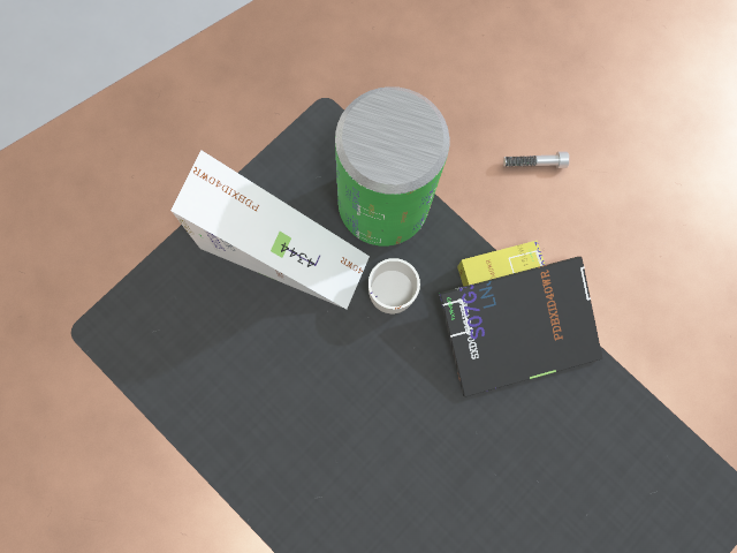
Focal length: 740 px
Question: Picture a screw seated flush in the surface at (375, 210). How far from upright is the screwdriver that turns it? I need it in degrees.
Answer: 90

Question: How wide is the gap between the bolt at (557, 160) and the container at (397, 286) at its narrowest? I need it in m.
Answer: 0.108

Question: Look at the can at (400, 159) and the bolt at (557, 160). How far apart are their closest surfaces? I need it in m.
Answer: 0.060

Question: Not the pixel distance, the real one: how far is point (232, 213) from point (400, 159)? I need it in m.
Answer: 0.118

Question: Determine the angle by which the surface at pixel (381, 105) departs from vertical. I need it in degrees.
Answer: 90

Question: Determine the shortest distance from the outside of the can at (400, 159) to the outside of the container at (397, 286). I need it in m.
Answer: 0.015

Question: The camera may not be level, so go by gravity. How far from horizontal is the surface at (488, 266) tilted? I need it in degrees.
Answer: 0

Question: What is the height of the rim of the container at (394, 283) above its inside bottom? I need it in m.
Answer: 0.024

